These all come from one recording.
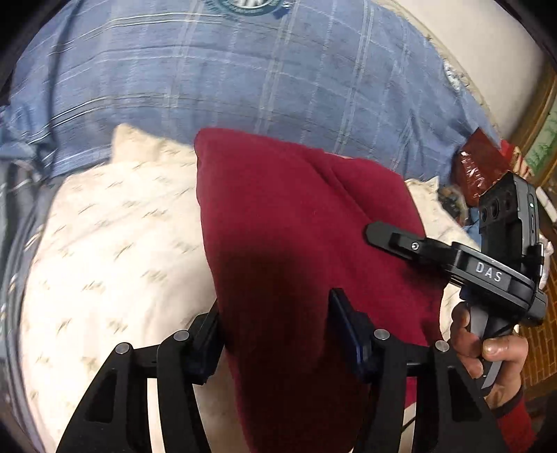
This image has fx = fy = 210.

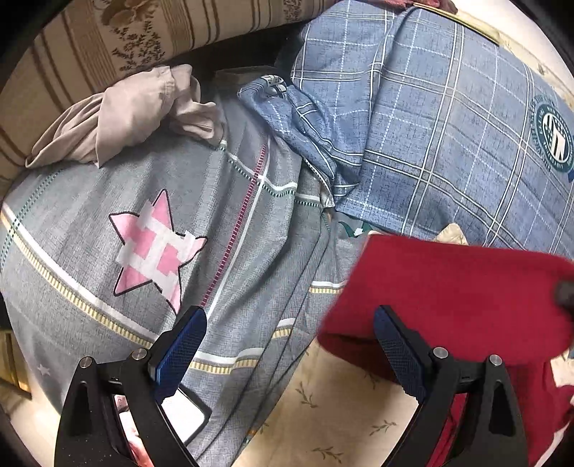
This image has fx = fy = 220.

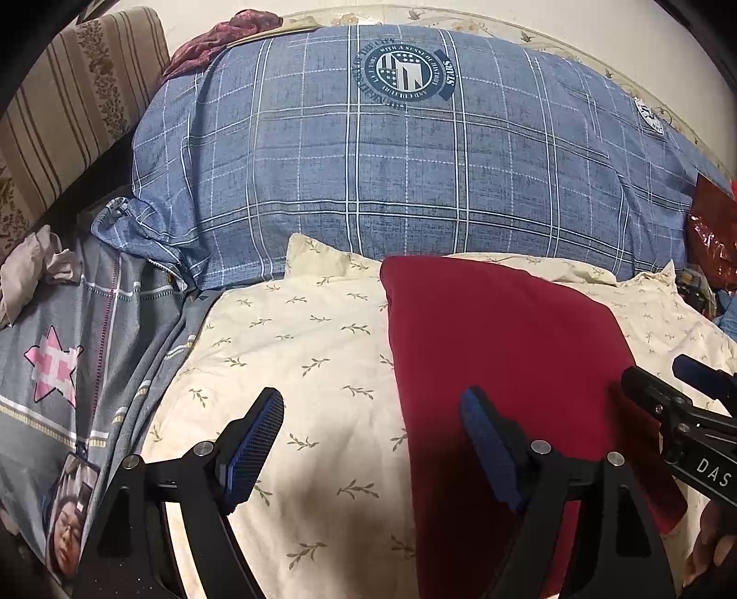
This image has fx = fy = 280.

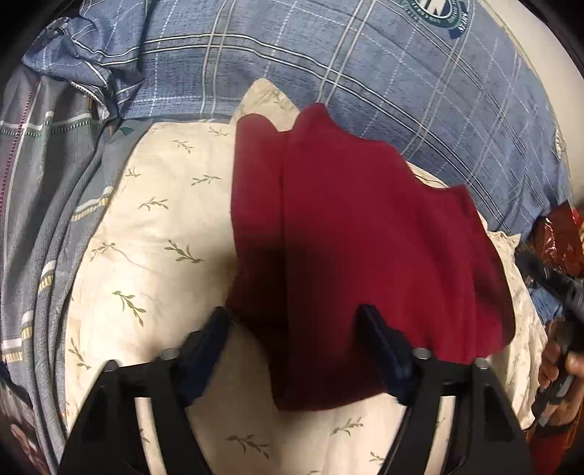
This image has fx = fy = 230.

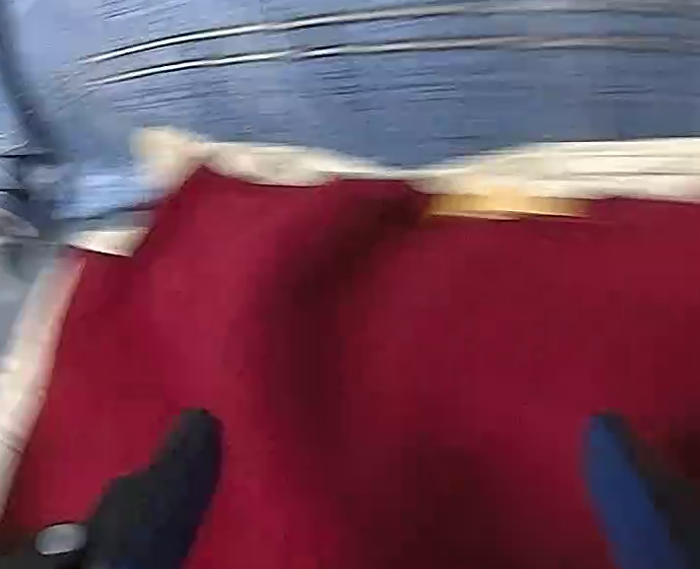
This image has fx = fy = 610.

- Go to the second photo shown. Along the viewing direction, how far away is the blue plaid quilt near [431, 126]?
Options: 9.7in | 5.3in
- 9.7in
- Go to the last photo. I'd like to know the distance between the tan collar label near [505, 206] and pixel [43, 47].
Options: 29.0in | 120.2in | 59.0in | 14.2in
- 14.2in
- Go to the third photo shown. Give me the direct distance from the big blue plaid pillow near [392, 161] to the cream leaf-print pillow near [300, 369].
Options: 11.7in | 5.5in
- 11.7in
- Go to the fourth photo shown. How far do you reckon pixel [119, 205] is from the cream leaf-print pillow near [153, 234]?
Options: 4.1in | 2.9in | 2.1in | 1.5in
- 2.1in
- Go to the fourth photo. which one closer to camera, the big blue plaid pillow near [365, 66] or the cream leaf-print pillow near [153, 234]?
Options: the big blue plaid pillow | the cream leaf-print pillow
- the cream leaf-print pillow
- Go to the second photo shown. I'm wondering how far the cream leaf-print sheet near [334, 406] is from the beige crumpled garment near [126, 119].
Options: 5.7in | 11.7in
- 11.7in
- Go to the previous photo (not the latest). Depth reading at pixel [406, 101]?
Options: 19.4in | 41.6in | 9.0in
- 9.0in
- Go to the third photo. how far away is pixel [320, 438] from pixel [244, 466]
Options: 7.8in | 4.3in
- 4.3in
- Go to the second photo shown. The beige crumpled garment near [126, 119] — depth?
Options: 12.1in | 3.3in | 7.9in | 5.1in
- 5.1in
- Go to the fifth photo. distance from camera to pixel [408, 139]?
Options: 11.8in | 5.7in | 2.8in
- 11.8in
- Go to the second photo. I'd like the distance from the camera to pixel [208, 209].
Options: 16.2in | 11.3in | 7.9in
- 7.9in
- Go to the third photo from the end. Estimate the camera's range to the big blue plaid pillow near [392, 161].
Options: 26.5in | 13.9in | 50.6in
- 13.9in
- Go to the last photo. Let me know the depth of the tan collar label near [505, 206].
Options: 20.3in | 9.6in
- 9.6in
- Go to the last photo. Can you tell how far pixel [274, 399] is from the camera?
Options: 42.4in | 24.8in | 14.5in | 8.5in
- 8.5in
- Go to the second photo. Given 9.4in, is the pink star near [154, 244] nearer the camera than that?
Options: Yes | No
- Yes
